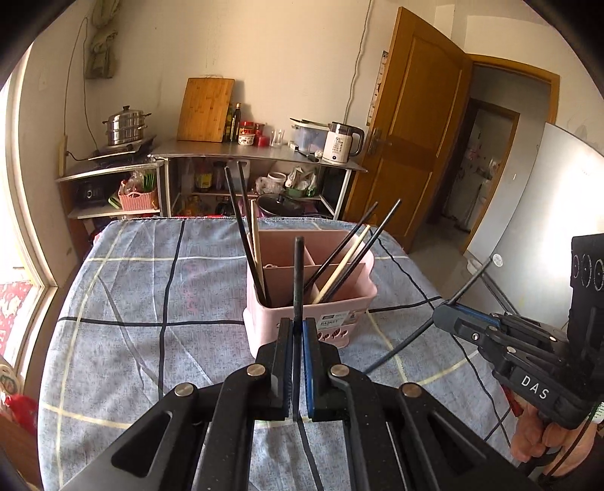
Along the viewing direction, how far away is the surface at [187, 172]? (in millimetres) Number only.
1261
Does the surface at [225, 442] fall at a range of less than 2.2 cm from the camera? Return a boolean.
False
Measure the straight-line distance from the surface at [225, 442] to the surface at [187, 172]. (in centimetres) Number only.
153.1
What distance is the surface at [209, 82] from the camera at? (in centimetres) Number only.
102.4
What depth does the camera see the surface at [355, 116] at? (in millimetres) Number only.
1436
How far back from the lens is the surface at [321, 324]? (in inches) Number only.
10.6
